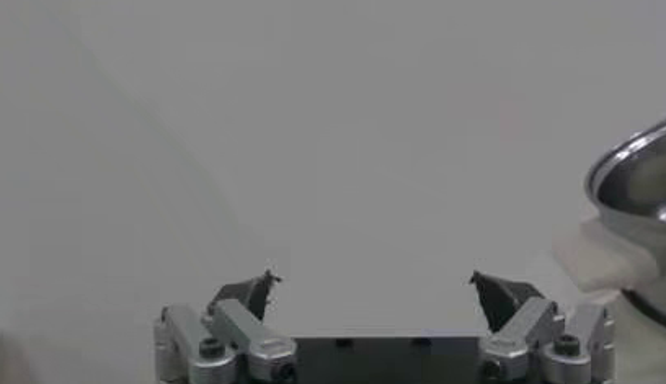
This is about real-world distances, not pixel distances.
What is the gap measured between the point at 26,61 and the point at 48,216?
18.4 centimetres

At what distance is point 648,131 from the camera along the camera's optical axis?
42.3cm

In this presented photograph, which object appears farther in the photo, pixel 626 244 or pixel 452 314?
pixel 452 314

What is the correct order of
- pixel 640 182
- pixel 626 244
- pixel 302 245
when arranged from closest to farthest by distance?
pixel 626 244 < pixel 640 182 < pixel 302 245

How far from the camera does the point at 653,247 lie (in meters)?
0.31

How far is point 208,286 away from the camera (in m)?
0.67

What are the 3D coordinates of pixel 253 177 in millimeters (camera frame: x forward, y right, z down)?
(635, -93, -18)

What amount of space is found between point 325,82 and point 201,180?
0.611 ft

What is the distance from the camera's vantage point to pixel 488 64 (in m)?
0.59

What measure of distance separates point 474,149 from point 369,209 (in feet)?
0.46

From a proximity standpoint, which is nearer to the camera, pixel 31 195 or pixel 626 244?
pixel 626 244

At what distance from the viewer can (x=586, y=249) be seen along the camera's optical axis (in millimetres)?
362

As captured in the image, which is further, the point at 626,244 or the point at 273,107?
the point at 273,107

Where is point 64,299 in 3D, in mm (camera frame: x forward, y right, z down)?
(680, -333, 133)

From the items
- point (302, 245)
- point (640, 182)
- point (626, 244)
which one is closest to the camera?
point (626, 244)

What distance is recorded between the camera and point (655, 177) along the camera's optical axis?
1.374 ft

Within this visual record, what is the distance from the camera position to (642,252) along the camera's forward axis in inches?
12.83

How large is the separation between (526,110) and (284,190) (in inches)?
11.58

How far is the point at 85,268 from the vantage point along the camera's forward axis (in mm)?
670

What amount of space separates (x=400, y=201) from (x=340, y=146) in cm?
9.7

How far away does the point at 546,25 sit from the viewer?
580 mm

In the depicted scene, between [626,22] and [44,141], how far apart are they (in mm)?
680

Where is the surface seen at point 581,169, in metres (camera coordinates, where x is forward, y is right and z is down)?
(0.620, 0.291, -0.027)
